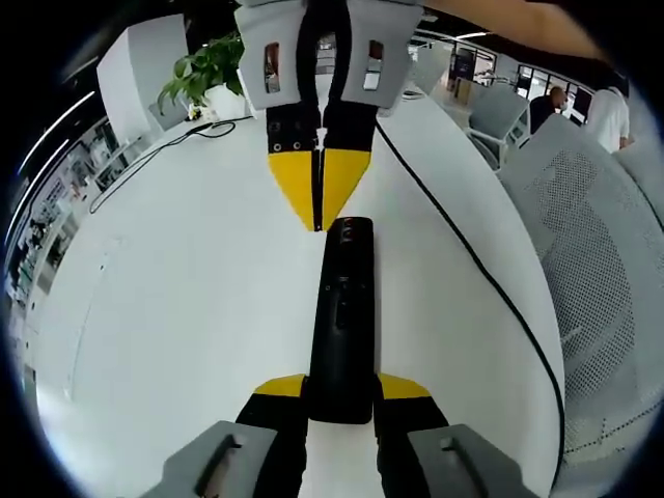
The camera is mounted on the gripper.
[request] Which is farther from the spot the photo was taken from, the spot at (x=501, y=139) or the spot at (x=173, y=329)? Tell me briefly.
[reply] Probably the spot at (x=501, y=139).
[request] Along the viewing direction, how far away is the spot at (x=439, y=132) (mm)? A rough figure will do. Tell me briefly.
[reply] That's 332 mm.
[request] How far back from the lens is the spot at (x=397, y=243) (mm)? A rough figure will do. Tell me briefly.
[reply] It's about 185 mm away.
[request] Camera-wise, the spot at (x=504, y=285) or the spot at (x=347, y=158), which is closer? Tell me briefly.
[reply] I'd say the spot at (x=347, y=158).
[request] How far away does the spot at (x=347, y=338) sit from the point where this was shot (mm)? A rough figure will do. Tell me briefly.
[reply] Roughly 129 mm from the viewpoint.
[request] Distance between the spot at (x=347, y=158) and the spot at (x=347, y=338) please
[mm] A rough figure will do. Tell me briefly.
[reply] Close to 101 mm.
